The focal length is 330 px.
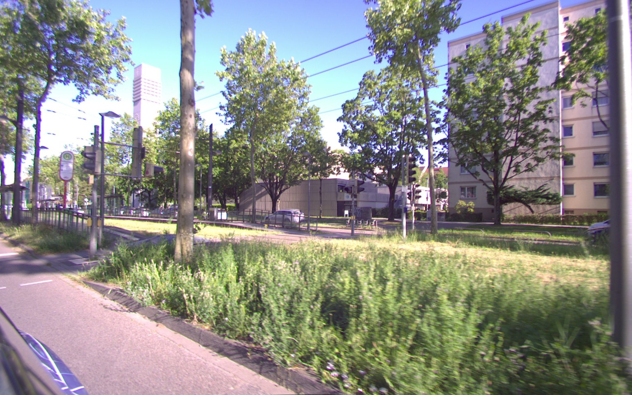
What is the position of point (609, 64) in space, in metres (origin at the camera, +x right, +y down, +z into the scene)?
(1.94, -0.83, 2.13)

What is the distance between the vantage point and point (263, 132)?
87.5ft

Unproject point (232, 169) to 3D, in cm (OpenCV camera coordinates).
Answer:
(-1120, -377, 4708)

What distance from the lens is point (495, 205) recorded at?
32016 millimetres

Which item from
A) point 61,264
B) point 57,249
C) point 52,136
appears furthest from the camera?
point 52,136

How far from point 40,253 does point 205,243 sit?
4.88 m

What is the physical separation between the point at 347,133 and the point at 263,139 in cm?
793

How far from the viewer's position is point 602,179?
29.9 m

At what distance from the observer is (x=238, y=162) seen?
170 ft

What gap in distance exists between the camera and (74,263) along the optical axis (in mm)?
8461

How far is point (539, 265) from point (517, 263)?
1.56 ft

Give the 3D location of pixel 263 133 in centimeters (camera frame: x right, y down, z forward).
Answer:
(-390, -499, 2680)

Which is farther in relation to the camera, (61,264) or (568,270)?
(61,264)

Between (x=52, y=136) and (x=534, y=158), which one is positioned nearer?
(x=52, y=136)

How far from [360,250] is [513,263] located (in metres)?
4.05

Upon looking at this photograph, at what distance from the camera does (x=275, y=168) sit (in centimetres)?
4756

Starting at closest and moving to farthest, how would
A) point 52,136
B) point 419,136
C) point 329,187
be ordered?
point 52,136 < point 419,136 < point 329,187

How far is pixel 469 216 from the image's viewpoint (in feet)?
106

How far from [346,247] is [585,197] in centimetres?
3139

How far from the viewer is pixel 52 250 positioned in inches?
395

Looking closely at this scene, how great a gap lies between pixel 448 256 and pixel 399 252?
130cm

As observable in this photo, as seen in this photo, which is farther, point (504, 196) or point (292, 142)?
point (292, 142)

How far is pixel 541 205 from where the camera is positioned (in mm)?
31242
